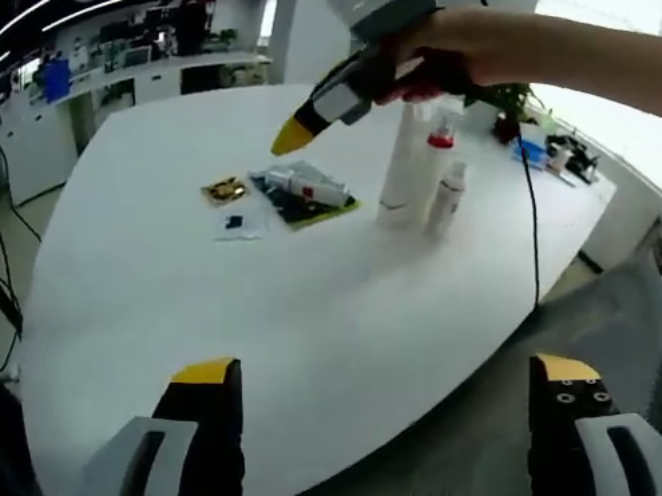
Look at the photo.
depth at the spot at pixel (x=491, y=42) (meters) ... 0.12
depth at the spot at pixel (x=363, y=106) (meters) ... 0.21
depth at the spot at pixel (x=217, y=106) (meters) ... 0.75
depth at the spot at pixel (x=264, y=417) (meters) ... 0.19
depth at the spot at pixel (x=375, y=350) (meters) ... 0.24
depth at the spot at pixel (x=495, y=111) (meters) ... 0.87
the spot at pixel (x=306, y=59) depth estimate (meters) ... 2.34
